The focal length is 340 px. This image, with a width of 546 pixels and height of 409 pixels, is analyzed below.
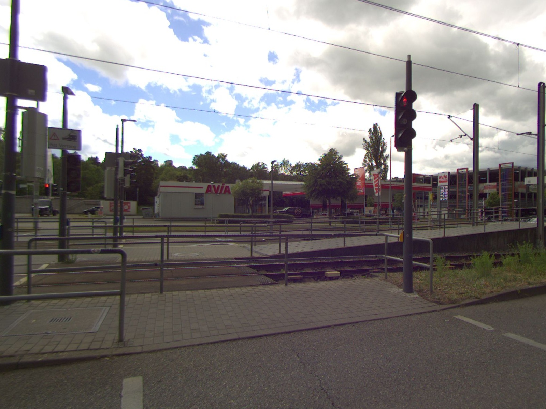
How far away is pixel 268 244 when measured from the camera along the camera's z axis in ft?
39.9

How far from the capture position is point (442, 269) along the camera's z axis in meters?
7.39

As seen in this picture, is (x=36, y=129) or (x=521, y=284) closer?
(x=36, y=129)

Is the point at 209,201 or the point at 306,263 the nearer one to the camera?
the point at 306,263

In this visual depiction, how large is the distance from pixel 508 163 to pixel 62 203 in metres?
89.8

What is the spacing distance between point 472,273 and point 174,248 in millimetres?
8388

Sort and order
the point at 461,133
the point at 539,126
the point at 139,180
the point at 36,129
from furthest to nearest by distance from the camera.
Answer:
the point at 139,180 > the point at 461,133 > the point at 539,126 > the point at 36,129

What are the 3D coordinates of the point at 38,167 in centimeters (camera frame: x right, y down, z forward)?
(-330, -50, 500)

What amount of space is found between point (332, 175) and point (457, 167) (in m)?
56.7

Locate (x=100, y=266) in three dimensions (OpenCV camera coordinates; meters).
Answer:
(-3.87, 1.35, 7.84)

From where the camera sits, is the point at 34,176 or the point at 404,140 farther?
the point at 404,140

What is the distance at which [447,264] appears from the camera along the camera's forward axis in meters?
8.43

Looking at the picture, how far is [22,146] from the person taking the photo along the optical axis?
15.9ft

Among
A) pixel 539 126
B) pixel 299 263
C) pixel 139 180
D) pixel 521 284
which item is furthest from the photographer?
pixel 139 180

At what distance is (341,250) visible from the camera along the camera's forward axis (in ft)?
36.8

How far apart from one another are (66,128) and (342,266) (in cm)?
779

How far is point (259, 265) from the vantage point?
8671 mm

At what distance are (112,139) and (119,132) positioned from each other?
4483 mm

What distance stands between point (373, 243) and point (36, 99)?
1006 cm

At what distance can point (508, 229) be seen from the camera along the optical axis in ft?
47.7

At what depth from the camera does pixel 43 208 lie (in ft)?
157

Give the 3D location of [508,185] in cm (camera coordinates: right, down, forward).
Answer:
(4799, -364, 6536)

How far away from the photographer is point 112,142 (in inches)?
462
